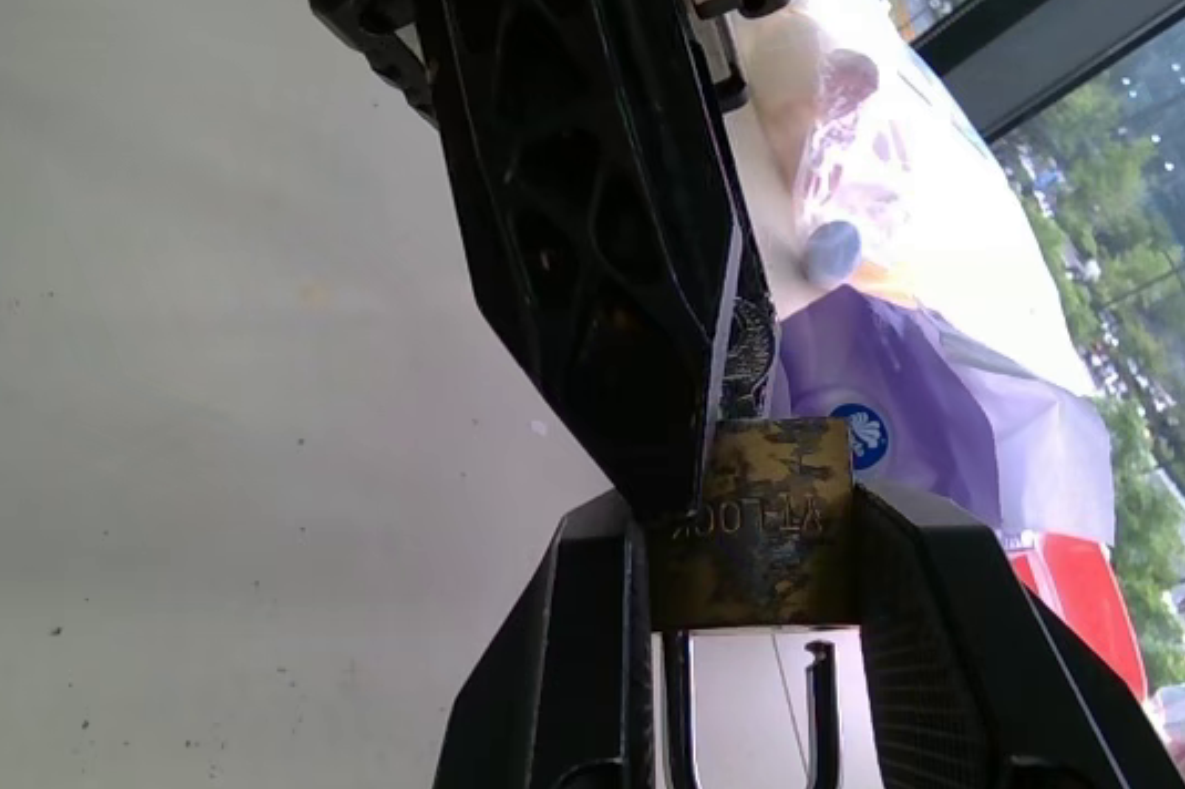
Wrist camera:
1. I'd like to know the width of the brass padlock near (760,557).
0.8 in.
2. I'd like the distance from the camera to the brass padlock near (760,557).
3.6 in.
